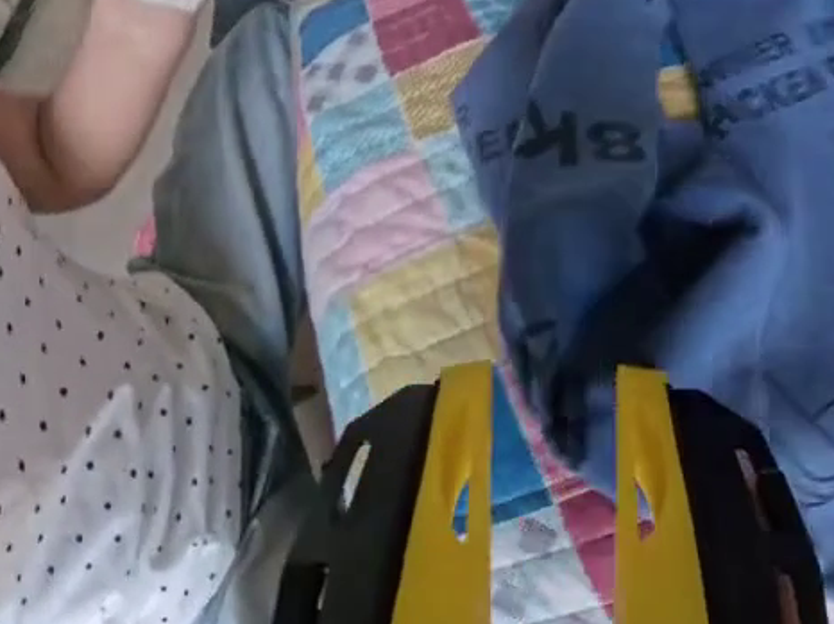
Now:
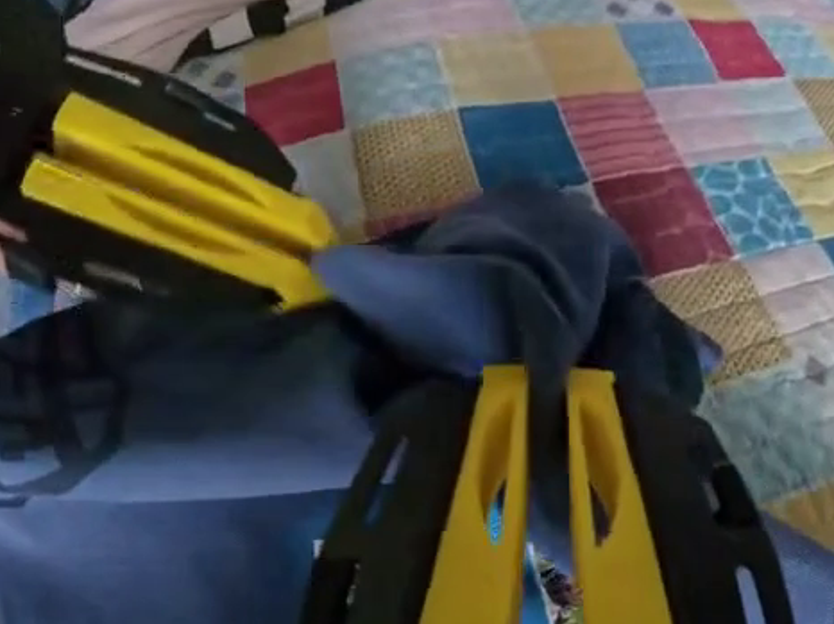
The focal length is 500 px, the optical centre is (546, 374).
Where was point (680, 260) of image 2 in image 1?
out of view
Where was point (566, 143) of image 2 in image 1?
out of view
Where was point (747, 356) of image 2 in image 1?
out of view
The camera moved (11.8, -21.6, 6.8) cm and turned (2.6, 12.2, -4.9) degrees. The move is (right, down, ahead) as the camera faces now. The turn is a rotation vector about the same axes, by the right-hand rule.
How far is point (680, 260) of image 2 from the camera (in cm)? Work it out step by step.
Same point in image 1: out of view, so can't triangulate
Depth by eye ≈ 26.6 cm
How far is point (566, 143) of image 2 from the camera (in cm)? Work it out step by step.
Same point in image 1: out of view, so can't triangulate
Depth by eye ≈ 27.9 cm
